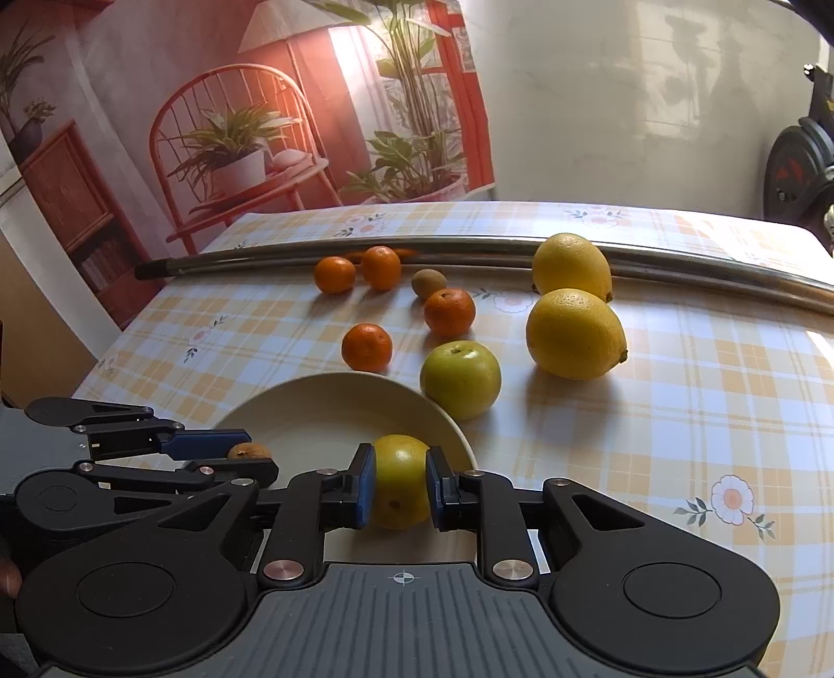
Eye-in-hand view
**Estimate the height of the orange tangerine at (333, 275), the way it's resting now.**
32 millimetres

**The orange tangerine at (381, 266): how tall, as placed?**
38 millimetres

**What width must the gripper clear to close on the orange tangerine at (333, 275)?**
40 millimetres

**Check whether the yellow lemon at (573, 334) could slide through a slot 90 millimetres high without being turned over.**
yes

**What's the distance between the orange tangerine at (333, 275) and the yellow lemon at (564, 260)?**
203 millimetres

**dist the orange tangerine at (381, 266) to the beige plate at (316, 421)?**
149 millimetres

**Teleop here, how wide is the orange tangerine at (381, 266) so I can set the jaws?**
35 millimetres

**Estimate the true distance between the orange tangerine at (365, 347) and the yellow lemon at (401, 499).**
139 millimetres

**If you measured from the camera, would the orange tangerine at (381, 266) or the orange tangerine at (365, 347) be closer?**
the orange tangerine at (365, 347)

